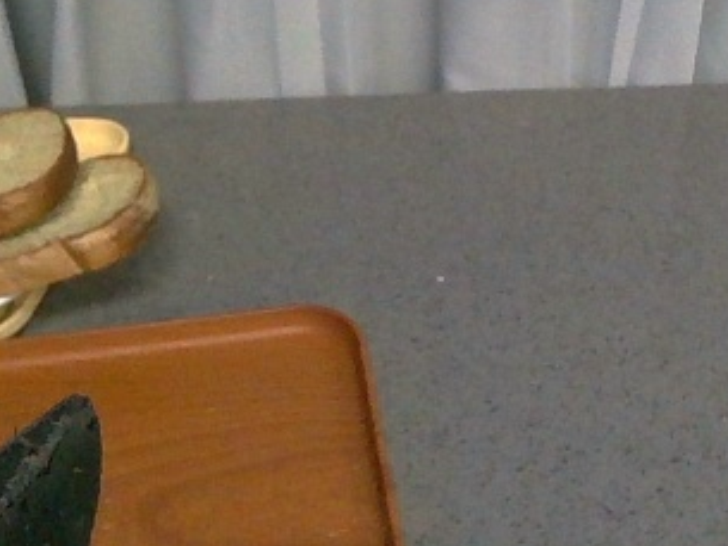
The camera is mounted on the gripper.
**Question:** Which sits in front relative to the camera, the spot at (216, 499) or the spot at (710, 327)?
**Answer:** the spot at (216, 499)

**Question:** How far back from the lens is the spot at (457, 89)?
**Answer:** about 68.5 centimetres

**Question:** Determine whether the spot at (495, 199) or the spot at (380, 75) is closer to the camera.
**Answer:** the spot at (495, 199)

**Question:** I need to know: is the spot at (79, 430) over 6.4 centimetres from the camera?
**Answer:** yes

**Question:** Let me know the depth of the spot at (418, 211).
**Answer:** about 56.5 centimetres

